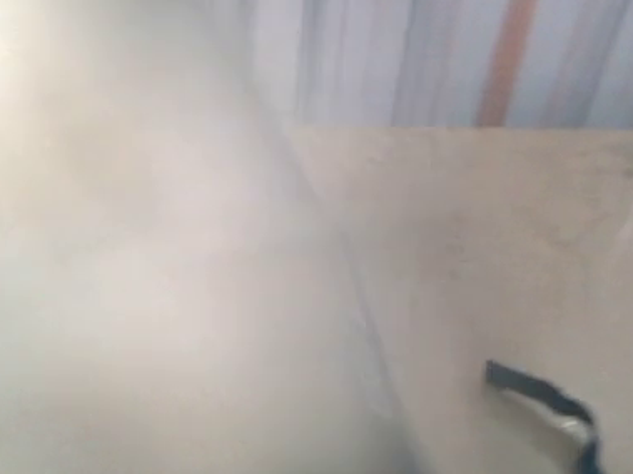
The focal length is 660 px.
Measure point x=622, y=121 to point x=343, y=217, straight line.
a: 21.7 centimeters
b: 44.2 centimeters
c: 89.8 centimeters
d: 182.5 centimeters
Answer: b: 44.2 centimeters
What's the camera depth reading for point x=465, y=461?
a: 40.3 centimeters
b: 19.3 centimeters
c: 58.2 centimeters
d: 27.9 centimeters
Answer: a: 40.3 centimeters
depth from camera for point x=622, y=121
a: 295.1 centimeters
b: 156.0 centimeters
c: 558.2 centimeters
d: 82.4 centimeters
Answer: d: 82.4 centimeters
